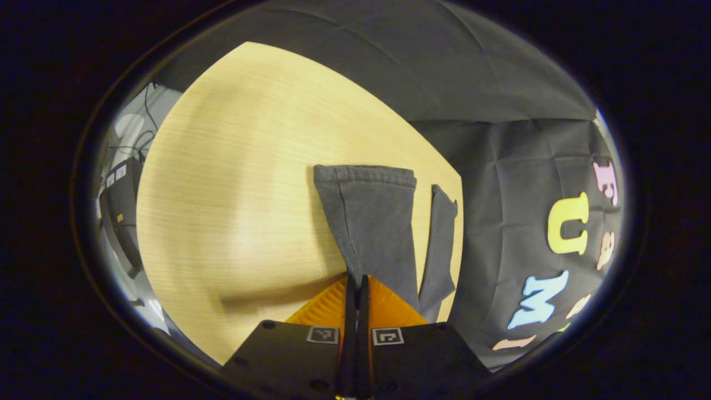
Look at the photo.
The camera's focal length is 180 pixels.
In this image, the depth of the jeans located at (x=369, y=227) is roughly 19 centimeters.
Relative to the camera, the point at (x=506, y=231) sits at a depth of 64 centimeters.
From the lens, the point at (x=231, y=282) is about 10 centimeters away.
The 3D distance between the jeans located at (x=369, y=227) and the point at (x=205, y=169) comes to 17 centimeters.
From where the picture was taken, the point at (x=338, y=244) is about 16 centimeters away.
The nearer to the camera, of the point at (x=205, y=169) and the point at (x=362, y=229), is the point at (x=205, y=169).
